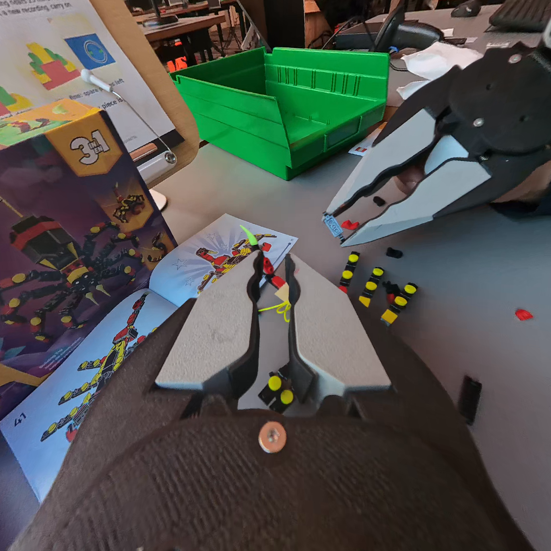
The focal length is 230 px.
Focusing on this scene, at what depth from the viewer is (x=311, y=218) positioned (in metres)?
0.28

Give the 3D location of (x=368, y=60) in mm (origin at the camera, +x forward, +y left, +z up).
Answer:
(340, -137, 315)

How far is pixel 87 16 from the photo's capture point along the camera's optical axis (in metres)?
0.21

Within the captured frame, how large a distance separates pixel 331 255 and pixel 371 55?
0.32m

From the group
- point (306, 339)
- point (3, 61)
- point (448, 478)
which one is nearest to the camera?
point (448, 478)

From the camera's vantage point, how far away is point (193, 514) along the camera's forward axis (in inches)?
1.57

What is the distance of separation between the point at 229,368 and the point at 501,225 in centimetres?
31.2

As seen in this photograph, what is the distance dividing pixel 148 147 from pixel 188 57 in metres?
1.95

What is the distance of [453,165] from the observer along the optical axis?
0.519 feet

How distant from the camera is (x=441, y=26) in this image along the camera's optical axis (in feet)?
2.61

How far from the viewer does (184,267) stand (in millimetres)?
227

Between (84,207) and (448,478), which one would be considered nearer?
(448,478)

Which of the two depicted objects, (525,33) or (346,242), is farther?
(525,33)

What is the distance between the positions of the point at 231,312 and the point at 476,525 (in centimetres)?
7.6

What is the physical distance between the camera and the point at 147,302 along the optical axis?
0.693ft

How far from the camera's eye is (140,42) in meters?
0.25

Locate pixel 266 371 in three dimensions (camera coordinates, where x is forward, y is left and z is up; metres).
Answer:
(0.173, 0.007, -0.071)
